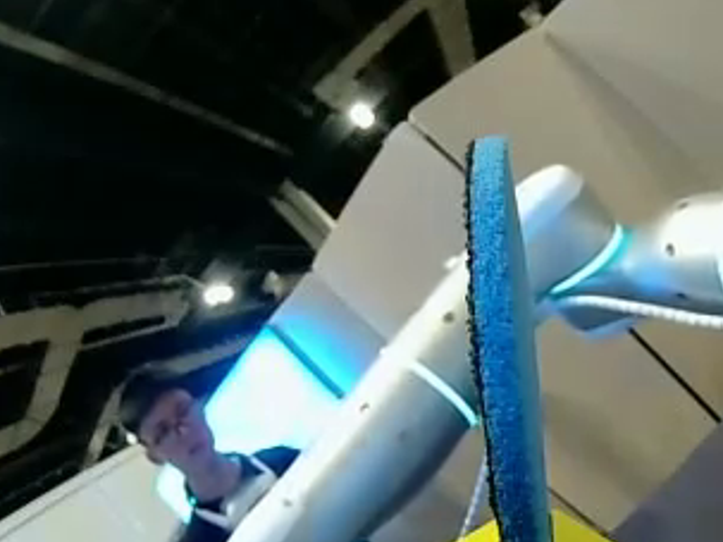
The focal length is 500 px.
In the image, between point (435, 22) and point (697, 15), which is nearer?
point (697, 15)

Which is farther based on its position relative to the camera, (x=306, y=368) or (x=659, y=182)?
(x=306, y=368)

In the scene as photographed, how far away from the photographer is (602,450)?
5.532ft

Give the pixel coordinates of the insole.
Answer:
[502,340]

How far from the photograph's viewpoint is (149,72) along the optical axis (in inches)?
163.09

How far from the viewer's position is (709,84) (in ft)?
4.976

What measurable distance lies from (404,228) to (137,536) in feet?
8.856

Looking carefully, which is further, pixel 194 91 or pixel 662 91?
pixel 194 91

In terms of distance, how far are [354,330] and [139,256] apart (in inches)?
177.50

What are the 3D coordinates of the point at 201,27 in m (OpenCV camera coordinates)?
(-1.623, -2.172, 4.082)

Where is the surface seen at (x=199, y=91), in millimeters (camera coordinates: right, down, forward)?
(-1735, -1758, 4670)

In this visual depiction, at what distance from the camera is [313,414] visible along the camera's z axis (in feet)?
6.478

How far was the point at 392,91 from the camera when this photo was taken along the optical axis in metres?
5.673

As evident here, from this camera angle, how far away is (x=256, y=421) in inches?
78.67

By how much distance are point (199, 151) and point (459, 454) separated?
14.601ft

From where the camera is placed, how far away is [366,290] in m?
2.051

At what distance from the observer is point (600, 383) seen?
5.260 ft

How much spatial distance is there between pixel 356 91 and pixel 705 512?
5.757 metres
